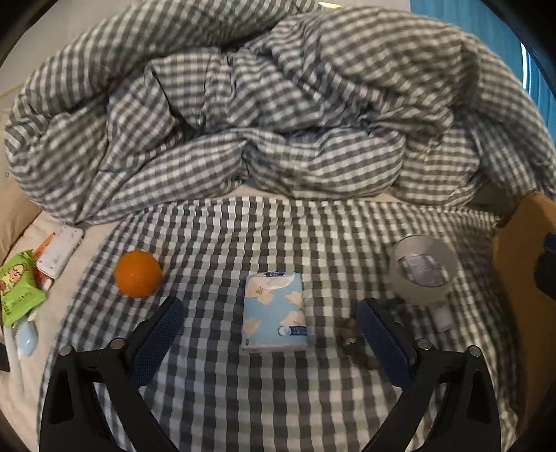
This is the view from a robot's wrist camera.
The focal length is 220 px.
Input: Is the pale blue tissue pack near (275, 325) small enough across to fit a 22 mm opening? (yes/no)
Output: No.
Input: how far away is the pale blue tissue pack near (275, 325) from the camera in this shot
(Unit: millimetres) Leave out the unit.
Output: 161
